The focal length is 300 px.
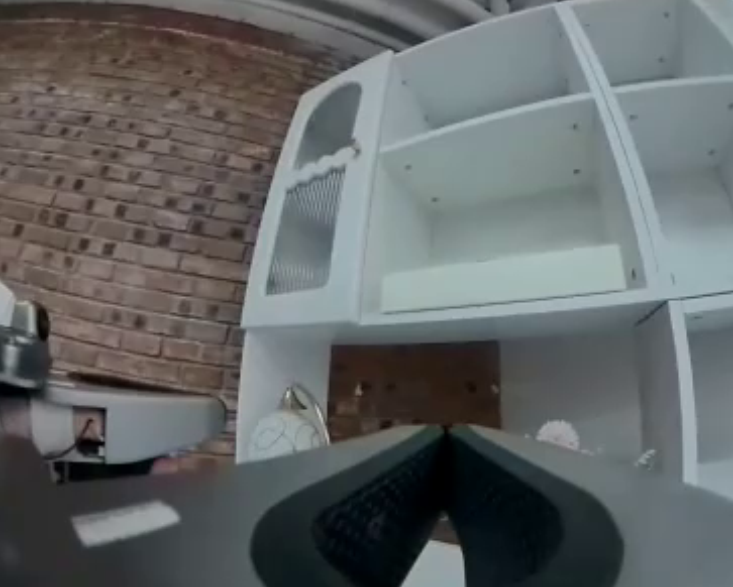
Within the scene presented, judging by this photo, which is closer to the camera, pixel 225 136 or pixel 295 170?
pixel 295 170

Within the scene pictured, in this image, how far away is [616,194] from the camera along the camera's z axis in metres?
0.307

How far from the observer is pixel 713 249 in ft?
1.041

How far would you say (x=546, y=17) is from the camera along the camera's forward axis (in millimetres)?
409

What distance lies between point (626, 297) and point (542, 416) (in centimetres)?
72.0

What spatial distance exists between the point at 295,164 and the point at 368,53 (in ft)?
3.063

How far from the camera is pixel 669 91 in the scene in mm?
241

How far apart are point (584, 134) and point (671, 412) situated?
0.435 meters

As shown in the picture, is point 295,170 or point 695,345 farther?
point 295,170

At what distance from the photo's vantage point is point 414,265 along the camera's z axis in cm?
60.7

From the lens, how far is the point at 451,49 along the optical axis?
54.9 cm

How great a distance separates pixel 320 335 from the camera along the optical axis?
0.618 meters

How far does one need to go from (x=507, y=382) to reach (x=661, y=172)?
0.813m

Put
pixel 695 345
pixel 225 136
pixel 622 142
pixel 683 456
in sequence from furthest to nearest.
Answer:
pixel 225 136, pixel 695 345, pixel 622 142, pixel 683 456

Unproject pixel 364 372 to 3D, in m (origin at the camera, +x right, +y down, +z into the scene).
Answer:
(-0.010, 0.229, 0.890)

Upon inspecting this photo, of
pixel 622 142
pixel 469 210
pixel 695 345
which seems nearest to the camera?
pixel 622 142

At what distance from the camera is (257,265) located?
0.630 meters

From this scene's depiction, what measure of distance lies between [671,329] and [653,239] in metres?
0.105

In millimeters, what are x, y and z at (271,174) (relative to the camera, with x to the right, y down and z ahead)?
(-315, -373, 957)

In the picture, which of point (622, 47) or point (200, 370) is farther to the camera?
point (200, 370)

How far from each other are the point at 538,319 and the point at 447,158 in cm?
33.6

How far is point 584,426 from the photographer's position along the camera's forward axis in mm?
654

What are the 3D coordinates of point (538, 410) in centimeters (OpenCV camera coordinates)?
(51.7, 38.0, 81.9)
